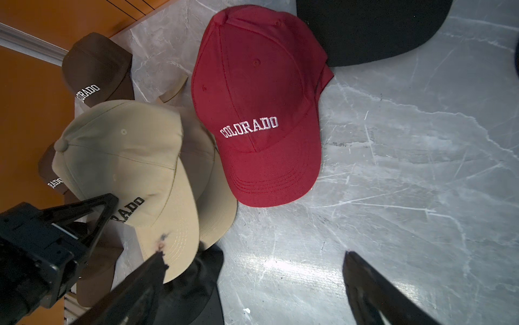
Prompt: Give the straight-line distance between the red cap at (x=258, y=84) and the tool tip. Report lengths in inches. Format: JSON
Response: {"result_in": 6.6}

